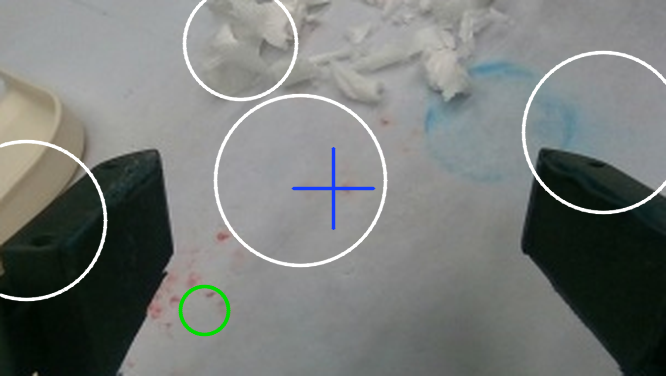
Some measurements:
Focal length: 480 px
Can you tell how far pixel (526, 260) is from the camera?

roughly 129 millimeters

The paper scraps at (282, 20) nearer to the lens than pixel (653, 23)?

no

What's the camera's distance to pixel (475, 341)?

roughly 121 millimeters

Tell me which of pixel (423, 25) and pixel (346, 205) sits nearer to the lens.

pixel (346, 205)

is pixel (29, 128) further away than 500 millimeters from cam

no

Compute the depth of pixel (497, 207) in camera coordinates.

roughly 140 millimeters

